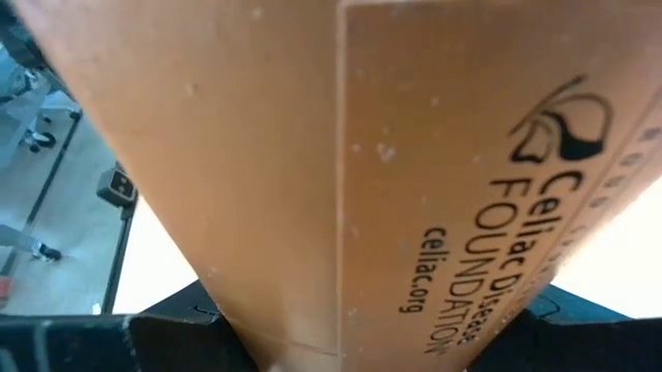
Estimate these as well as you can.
Query: does the camera sit more than 200 centimetres from pixel column 49, row 161
Return a boolean.
Result: true
Query: Let me know the depth of pixel column 218, row 237.
Result: about 5 centimetres
Query: How far into the scene is pixel column 91, row 304, counting from the camera?
Result: about 160 centimetres
Query: Looking at this photo, what's the depth of pixel column 437, row 97?
Result: about 3 centimetres
Query: How far are pixel column 218, row 237 and pixel column 559, row 128 from each other?
Result: about 5 centimetres
Query: Say the depth of pixel column 78, row 236.
Result: about 192 centimetres
